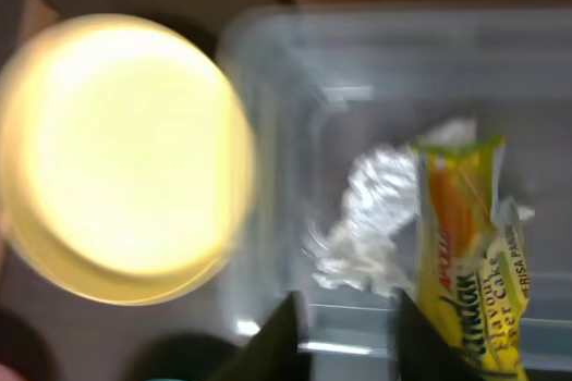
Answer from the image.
* **the yellow plate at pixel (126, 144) left-right offset from the gripper axis (centimeters; use signs: + is right):** -15.0
* **end effector to the yellow plate axial (centimeters):** 16.4
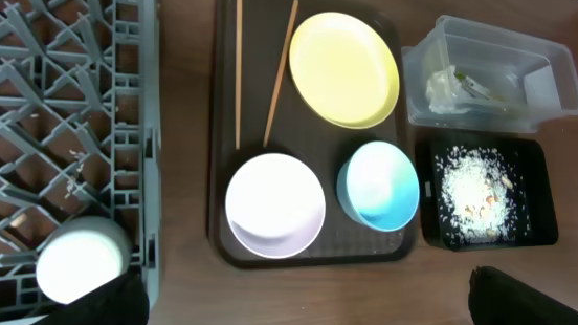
* **the light-blue bowl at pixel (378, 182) left-right offset from the gripper axis (centimeters; positive means right):** 10.9
* **end effector to the light-blue bowl axial (centimeters):** 36.3
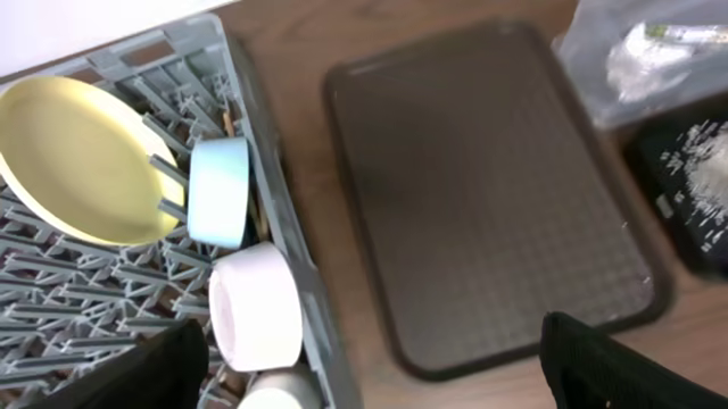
* **the yellow plate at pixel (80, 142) left-right offset from the gripper axis (centimeters; count right as positive):** -29.3
* **end effector to the yellow plate axial (centimeters):** 29.2
